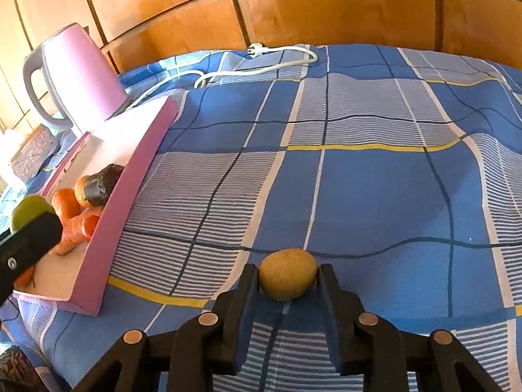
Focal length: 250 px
Prompt: In a mirrored, selfie-style preview of this shot, which way from the carrot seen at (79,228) is the small yellow-brown fruit seen at (287,273): left or right?
Response: Left.

Prompt: Taking x to grow rightward, would the offset dx = x_centre - x_object for the carrot be negative or positive?
Response: Positive.

Prompt: Someone says the carrot is farther from the camera than the small yellow-brown fruit seen at (287,273). Are they right?
Response: Yes.

